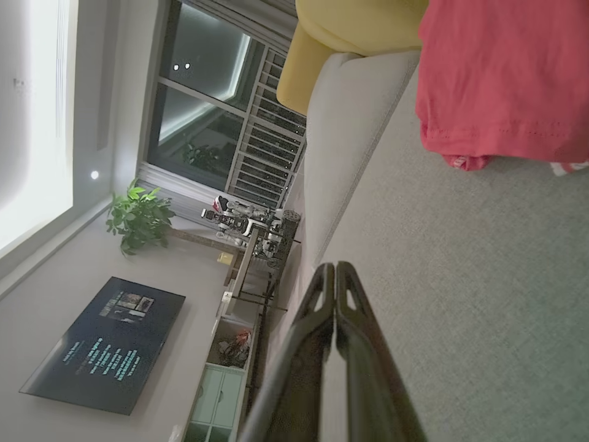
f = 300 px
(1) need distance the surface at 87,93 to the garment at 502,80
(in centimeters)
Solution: 396
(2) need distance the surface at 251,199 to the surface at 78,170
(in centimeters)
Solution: 205
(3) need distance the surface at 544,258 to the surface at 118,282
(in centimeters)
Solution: 354
